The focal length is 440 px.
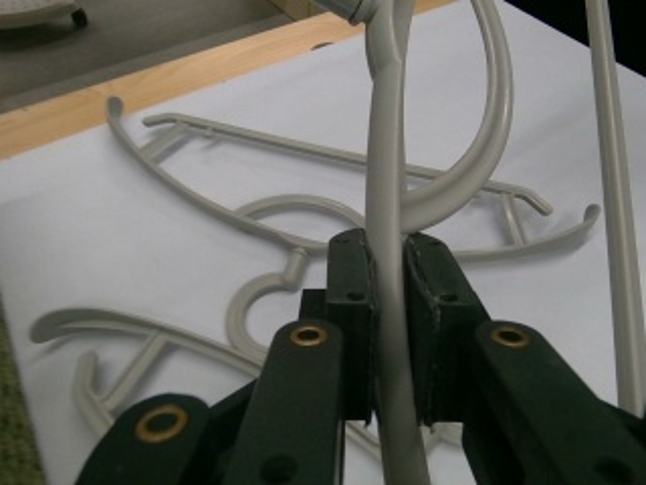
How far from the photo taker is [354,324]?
76mm

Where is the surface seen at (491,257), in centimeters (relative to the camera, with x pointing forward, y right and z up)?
(31.5, 12.3, -1.1)

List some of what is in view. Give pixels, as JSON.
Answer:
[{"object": "grey hanger", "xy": [386, 152]}]

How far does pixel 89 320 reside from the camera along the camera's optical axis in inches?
10.92

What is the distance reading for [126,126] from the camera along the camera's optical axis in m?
0.397

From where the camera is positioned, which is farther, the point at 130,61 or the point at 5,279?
the point at 130,61

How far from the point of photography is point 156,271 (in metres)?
0.308

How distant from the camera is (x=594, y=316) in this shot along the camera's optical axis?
0.293 metres

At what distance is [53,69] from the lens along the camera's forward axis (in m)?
1.479

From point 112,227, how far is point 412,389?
0.304m

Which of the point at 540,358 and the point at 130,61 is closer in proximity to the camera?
the point at 540,358

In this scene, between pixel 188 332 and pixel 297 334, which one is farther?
pixel 188 332

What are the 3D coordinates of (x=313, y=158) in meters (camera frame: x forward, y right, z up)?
(0.380, -0.007, 0.072)

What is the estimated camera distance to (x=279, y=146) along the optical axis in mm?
380

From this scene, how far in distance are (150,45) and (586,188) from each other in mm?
1615

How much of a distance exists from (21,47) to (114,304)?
1710mm

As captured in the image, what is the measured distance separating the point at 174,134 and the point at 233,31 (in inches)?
57.53

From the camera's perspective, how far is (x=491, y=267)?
0.315m
